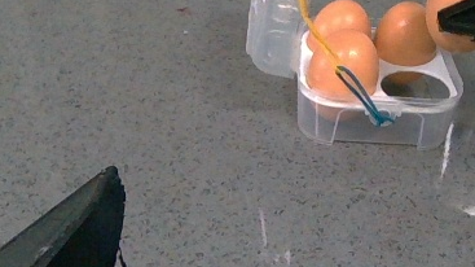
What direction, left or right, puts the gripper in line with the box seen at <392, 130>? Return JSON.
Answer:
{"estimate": "right"}
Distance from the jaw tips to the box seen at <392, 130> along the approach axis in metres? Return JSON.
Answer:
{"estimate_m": 0.176}
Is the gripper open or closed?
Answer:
wide open
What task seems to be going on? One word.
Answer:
packing
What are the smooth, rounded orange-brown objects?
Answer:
eggs
